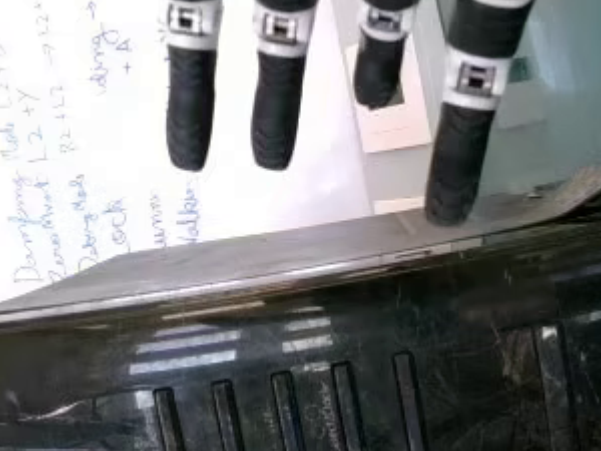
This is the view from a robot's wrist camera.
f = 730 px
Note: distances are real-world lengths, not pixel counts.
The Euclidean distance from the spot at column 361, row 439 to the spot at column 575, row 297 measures 8 cm.
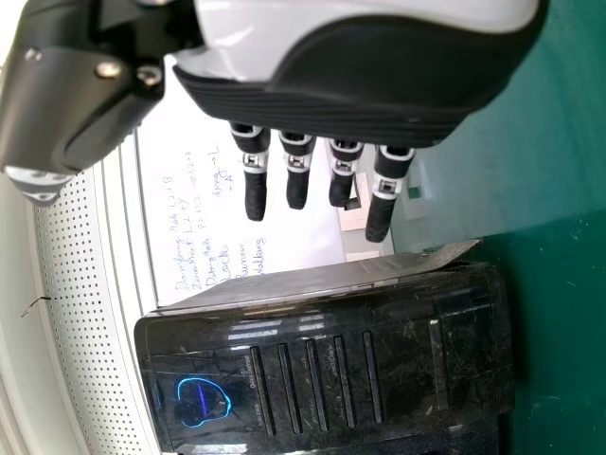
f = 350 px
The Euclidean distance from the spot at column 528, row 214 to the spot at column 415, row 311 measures 10 cm.
